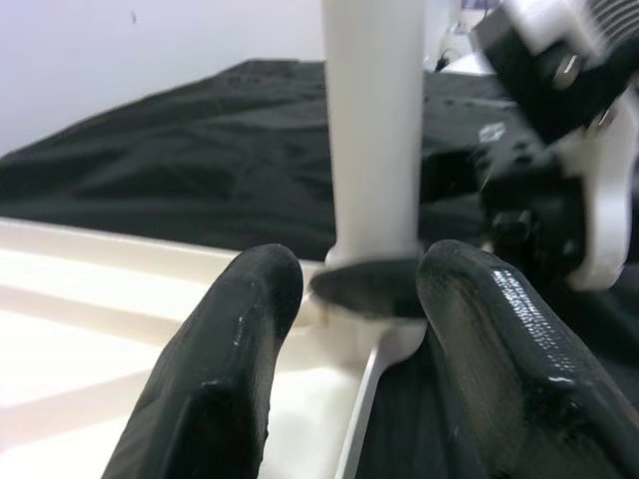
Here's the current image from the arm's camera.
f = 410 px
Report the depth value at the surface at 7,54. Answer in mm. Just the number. 415
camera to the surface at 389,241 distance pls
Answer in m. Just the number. 0.167
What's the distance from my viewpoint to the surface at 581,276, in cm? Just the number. 14.0
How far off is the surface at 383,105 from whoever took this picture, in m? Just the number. 0.142
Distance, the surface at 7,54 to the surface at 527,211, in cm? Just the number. 51.8
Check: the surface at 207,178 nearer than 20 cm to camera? nope
